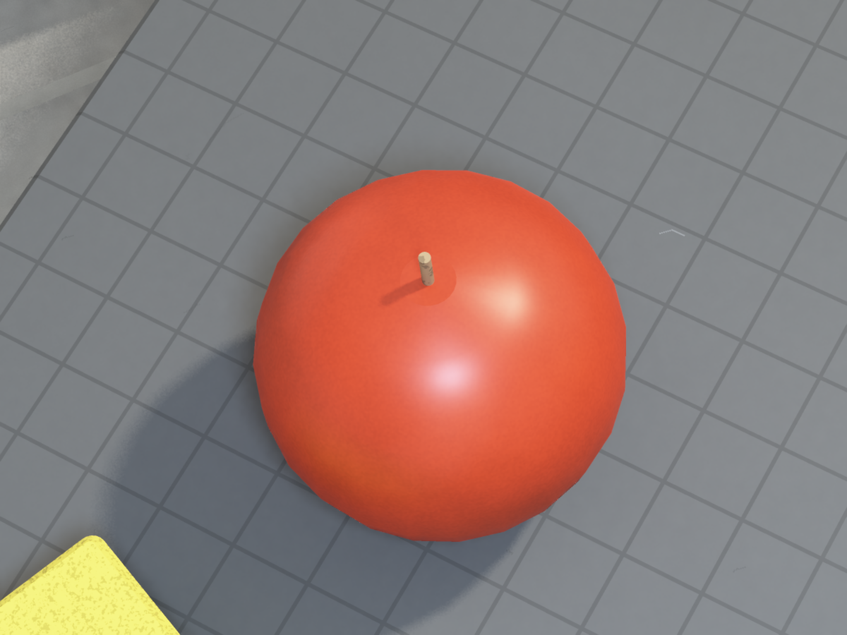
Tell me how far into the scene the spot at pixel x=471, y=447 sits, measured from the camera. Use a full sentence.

The spot at pixel x=471, y=447 has a depth from the camera of 53.6 centimeters.

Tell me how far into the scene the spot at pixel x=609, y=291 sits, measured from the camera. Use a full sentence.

The spot at pixel x=609, y=291 has a depth from the camera of 55.8 centimeters.

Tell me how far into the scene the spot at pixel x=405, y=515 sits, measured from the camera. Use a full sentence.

The spot at pixel x=405, y=515 has a depth from the camera of 54.9 centimeters.

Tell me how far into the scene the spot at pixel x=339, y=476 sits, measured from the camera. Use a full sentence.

The spot at pixel x=339, y=476 has a depth from the camera of 54.8 centimeters.

